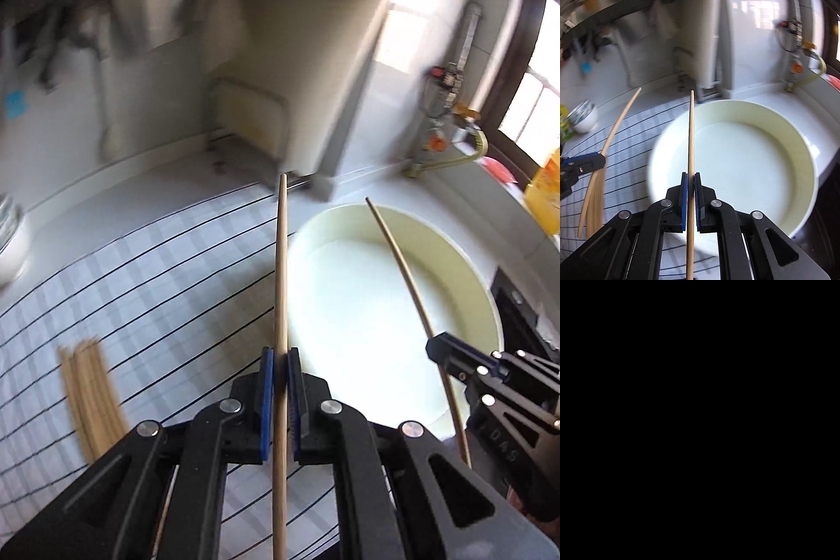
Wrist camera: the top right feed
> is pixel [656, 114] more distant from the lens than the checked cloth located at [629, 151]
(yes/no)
Yes.
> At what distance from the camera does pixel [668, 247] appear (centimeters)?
16.9 centimeters.
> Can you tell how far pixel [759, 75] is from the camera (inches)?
14.8 inches.
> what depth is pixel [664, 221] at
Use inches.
2.4 inches.
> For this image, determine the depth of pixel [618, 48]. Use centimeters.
33.8 centimeters.
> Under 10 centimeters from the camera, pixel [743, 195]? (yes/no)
No.
